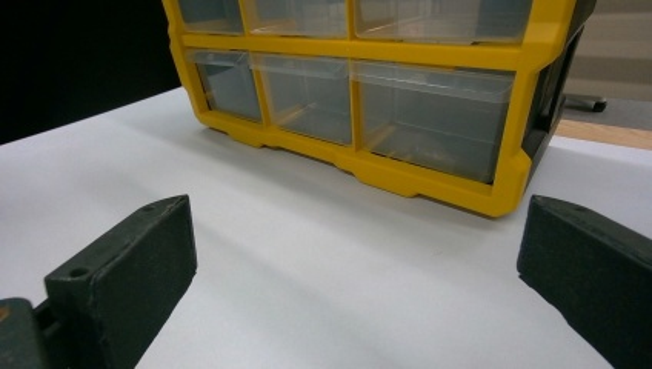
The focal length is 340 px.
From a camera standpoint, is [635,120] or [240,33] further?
[635,120]

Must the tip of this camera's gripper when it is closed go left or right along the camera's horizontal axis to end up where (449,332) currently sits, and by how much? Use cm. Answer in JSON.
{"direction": "right", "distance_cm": 5.6}

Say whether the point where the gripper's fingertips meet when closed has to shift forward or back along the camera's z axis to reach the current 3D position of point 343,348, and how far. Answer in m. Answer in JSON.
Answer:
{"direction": "forward", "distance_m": 0.059}

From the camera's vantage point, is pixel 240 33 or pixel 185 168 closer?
pixel 240 33

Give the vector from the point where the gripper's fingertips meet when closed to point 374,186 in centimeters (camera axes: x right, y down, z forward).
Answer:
(3.4, -0.4, 18.2)

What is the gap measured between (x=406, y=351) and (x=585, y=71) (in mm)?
793

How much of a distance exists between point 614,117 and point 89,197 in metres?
1.469

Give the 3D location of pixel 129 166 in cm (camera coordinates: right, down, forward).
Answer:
(-22.3, -2.0, 38.0)

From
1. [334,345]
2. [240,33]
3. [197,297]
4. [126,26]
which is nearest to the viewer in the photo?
[334,345]

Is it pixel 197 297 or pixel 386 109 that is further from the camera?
pixel 386 109

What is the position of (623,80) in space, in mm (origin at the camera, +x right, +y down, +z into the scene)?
(594, -206, 661)

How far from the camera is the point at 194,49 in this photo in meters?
0.388

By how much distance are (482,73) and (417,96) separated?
5.1 cm

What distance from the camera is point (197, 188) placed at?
12.82 inches

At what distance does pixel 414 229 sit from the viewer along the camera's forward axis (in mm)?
242

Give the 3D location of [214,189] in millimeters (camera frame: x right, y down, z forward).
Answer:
(-106, 6, 320)

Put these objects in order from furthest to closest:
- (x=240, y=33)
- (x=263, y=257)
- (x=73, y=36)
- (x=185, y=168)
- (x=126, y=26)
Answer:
1. (x=126, y=26)
2. (x=73, y=36)
3. (x=185, y=168)
4. (x=240, y=33)
5. (x=263, y=257)

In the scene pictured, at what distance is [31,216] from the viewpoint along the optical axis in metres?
0.313

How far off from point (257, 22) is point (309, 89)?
0.080 m

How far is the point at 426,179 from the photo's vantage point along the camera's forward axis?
25.6 centimetres

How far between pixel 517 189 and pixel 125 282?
0.224 metres

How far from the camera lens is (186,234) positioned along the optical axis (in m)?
0.090

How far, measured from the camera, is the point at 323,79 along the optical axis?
0.294 metres

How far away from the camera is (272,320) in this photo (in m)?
0.191

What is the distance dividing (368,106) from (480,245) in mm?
137

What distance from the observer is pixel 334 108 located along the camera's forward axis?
0.303m

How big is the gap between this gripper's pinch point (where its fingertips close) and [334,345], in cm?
9.9
